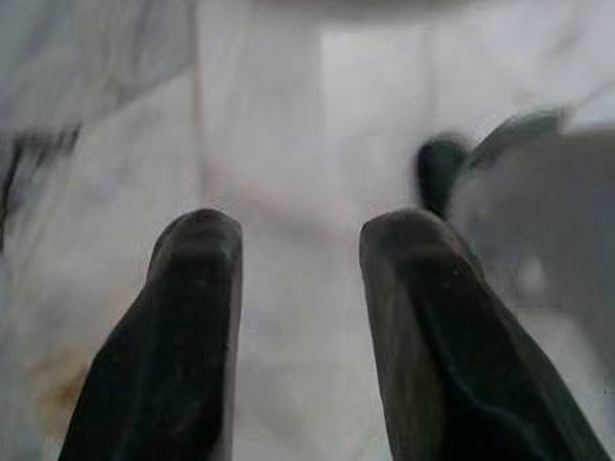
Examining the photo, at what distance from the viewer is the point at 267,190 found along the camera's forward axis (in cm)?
63.1

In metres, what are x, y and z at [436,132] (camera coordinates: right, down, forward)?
(0.142, -0.110, 0.607)

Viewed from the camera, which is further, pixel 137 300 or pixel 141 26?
pixel 141 26

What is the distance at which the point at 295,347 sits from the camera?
25.79 inches

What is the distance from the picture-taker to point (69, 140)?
0.65 m

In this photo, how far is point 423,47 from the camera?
0.59 metres

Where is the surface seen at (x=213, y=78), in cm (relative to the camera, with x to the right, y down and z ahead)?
(-11.1, -17.8, 61.8)

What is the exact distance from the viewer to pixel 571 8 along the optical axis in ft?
1.89

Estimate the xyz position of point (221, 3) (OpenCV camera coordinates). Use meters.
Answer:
(-0.100, -0.263, 0.603)

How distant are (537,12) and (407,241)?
59.5 cm

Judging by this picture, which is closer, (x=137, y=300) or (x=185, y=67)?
(x=137, y=300)

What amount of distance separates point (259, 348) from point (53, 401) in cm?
32.8

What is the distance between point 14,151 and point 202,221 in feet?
2.26

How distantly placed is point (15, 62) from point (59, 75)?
0.216 ft

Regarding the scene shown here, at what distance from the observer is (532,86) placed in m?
0.59

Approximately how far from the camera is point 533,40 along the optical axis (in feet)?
1.92

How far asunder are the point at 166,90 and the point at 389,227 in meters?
0.59

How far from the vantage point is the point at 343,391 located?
2.154 ft

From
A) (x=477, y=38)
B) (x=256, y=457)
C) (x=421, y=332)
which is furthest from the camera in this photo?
(x=256, y=457)

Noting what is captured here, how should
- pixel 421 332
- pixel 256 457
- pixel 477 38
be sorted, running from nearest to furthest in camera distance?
pixel 421 332 < pixel 477 38 < pixel 256 457

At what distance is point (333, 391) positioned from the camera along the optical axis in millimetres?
658

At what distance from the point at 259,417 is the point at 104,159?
0.37m
